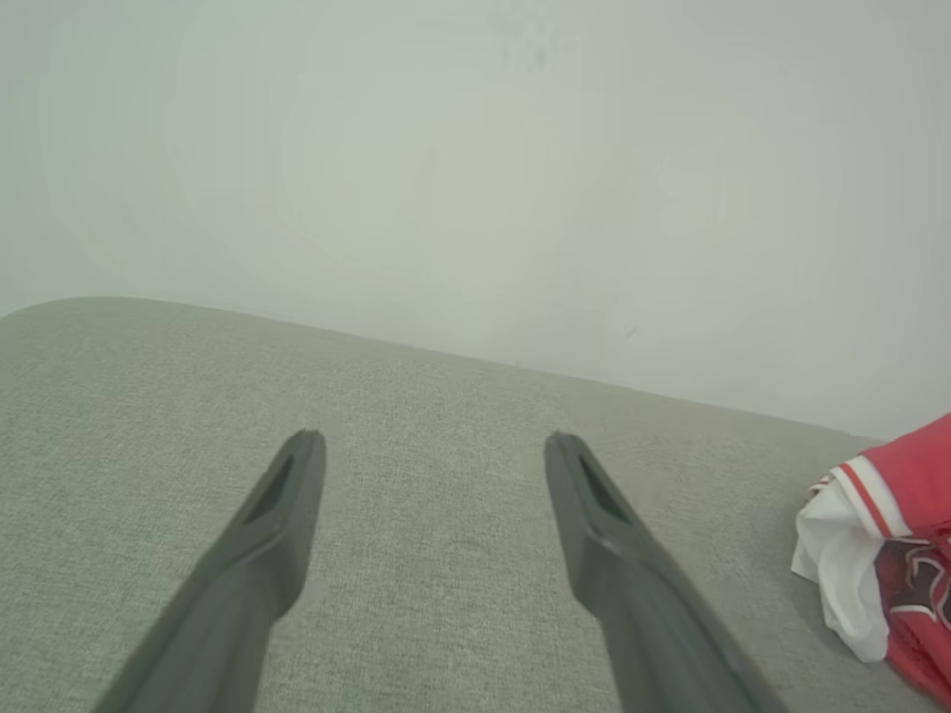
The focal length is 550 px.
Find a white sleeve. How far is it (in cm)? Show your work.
Location: (835, 554)
Endpoints: (806, 507), (888, 636)
Size in pixels = √((888 - 806)² + (636 - 507)²) = 153 px
Real size ≈ 6.8 cm
Distance = focal length · real size / size in pixels = 550 · 6.8 / 153 = 24.4 cm
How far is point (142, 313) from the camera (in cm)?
44.7
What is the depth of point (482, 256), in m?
0.60
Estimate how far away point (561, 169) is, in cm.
55.7
